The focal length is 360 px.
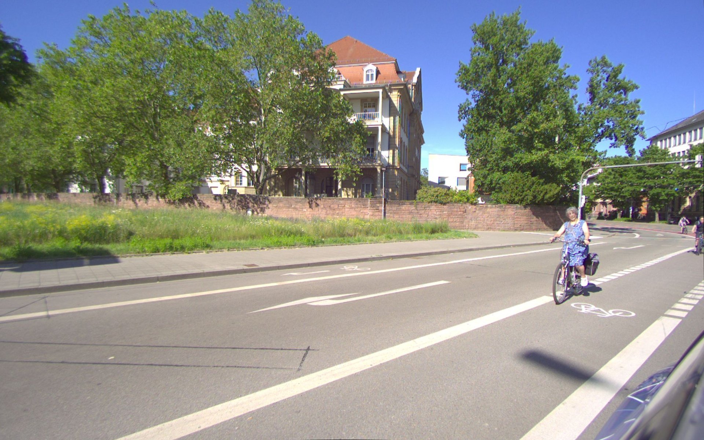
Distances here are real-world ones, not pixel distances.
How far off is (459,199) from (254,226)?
20.4 meters

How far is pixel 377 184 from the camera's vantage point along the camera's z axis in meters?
42.7

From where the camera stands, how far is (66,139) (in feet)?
109

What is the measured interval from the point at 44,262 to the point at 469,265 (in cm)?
1132

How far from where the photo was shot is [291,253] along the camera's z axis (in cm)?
1203

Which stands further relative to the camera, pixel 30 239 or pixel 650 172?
pixel 650 172

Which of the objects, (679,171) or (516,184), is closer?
(516,184)

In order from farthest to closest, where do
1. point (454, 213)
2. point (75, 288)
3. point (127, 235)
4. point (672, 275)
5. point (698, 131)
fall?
point (698, 131)
point (454, 213)
point (127, 235)
point (672, 275)
point (75, 288)

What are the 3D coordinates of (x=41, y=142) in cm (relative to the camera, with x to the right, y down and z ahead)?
(-3143, -729, 3749)

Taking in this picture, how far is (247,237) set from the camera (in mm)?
14324

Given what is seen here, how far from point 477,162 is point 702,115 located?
5061cm

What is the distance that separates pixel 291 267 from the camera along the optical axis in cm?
1019

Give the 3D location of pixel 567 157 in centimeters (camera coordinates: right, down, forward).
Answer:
(1869, -478, 3093)

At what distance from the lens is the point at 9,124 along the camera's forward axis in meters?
37.6

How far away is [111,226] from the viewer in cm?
1164

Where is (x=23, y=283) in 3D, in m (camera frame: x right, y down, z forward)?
(-6.12, 1.23, 6.88)

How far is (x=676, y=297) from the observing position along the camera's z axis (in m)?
6.92

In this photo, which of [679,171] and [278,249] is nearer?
[278,249]

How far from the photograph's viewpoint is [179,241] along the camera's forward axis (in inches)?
444

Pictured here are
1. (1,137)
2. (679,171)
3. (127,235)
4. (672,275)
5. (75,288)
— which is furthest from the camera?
(679,171)

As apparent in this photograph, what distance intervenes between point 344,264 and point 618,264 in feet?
29.6

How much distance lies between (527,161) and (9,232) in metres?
33.7

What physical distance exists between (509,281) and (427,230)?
13.2 metres
